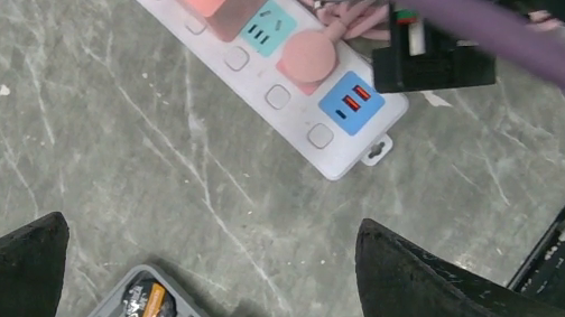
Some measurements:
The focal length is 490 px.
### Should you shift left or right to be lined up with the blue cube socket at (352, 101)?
right

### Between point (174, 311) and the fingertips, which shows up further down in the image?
point (174, 311)

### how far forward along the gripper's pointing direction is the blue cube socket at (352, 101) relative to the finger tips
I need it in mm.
173 millimeters

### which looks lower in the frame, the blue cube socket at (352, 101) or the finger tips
the finger tips

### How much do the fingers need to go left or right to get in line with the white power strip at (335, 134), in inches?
right 3.1 inches

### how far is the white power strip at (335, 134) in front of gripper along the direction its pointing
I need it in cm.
15.5 centimeters

